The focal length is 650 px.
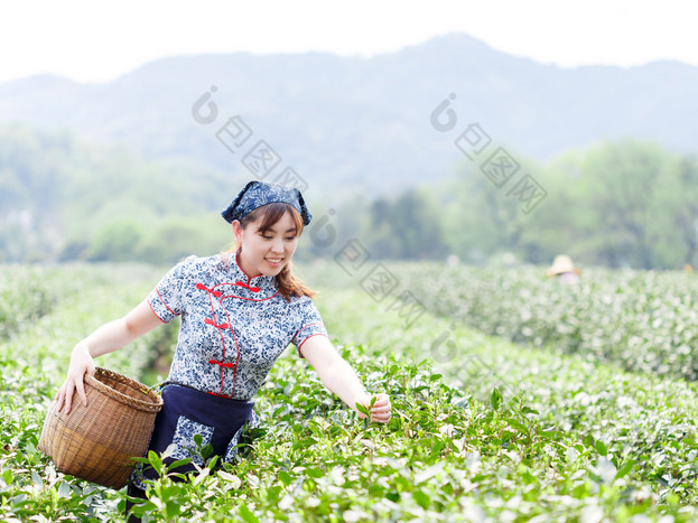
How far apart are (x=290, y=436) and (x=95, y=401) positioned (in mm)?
711

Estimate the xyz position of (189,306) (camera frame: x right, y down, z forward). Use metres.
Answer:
(-0.62, 0.18, 2.55)

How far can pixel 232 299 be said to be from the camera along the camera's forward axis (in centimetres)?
255

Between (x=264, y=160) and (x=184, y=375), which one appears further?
(x=264, y=160)

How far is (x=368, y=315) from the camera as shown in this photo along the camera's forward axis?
9.12 metres

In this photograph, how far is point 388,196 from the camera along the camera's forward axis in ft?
230

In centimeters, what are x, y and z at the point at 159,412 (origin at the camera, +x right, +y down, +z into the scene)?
(-74, 59, 255)

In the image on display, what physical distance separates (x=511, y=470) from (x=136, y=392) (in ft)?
5.50

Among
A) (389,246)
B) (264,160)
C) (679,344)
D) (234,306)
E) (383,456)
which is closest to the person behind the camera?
(383,456)

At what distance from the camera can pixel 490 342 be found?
7506 millimetres

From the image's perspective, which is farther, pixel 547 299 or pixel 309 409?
pixel 547 299

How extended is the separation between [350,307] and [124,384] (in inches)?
295

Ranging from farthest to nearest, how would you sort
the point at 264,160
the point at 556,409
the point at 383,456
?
1. the point at 264,160
2. the point at 556,409
3. the point at 383,456

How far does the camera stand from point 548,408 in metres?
4.15

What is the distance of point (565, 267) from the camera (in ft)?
38.9

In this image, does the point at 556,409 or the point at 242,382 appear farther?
the point at 556,409

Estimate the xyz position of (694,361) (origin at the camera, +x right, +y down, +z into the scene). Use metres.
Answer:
(3.21, 0.93, 5.93)

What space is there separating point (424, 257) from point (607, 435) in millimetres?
65042

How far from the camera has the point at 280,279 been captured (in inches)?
103

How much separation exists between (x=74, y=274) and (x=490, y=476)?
19999 mm

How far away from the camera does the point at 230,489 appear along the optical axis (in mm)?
2003

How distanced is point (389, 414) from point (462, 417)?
0.32m

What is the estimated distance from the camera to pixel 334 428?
224 cm
